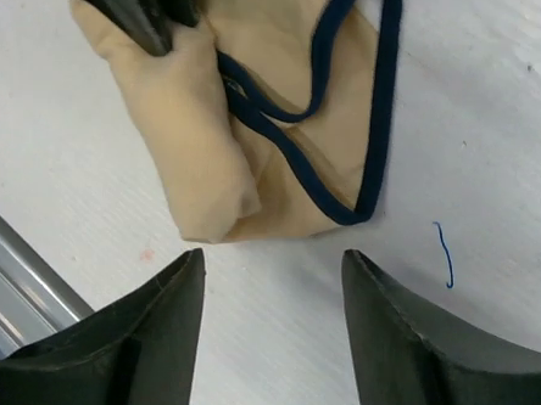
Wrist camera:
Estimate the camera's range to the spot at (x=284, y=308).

7.7 inches.

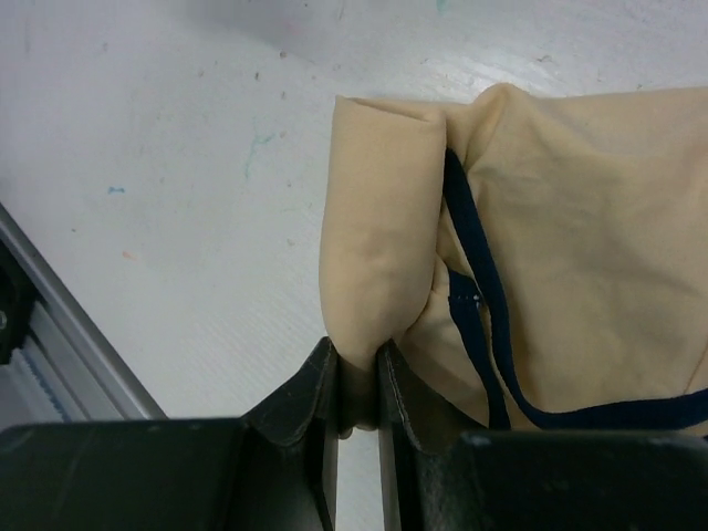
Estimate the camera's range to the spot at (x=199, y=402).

8.3 inches.

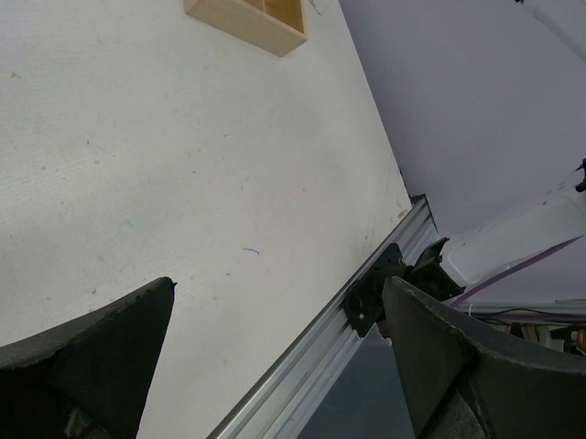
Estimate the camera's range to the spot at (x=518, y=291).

30.3 inches.

